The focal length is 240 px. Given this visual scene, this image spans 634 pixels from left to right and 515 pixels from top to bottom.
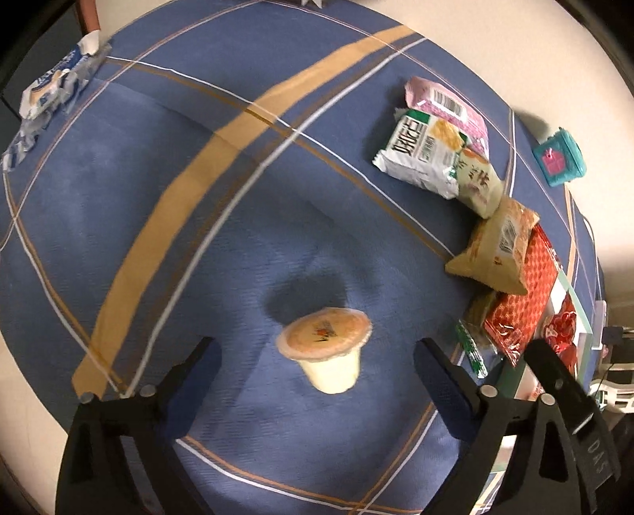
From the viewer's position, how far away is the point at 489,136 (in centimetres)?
20.7

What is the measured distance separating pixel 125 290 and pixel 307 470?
0.166 m

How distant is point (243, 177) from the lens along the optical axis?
14.2 centimetres

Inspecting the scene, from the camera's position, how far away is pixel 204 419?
11.7 cm

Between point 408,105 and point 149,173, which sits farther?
point 408,105

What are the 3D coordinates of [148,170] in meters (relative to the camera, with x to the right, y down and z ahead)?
(-0.115, -0.070, 0.128)

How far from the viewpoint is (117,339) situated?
11.1 cm

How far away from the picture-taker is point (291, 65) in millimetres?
164

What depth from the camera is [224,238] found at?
13.5cm

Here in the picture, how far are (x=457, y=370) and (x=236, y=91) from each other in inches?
9.06

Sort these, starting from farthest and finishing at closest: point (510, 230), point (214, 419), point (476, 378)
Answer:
point (476, 378), point (510, 230), point (214, 419)

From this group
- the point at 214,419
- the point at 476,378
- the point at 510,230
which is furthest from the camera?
the point at 476,378

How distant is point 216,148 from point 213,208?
0.151ft

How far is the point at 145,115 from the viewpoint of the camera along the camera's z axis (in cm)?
13.1

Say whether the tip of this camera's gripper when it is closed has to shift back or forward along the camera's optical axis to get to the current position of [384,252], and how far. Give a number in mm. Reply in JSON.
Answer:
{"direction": "forward", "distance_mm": 25}

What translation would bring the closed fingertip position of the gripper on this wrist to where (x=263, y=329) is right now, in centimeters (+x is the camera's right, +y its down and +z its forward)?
(-2.9, -0.3, 0.3)

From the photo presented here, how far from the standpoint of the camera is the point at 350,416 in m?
0.136

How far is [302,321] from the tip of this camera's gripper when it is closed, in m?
0.011

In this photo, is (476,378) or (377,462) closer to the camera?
(377,462)

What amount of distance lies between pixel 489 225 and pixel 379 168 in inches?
3.67

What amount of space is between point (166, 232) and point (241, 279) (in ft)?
0.186

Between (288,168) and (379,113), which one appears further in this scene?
(379,113)

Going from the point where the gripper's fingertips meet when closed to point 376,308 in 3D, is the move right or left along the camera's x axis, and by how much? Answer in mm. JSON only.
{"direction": "right", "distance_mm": 38}

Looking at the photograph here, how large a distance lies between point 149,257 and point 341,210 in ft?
0.409

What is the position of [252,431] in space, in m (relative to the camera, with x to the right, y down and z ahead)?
(-0.039, 0.097, 0.123)

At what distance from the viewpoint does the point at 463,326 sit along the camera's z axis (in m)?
0.154

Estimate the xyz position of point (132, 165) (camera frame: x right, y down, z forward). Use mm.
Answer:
(-131, -76, 126)
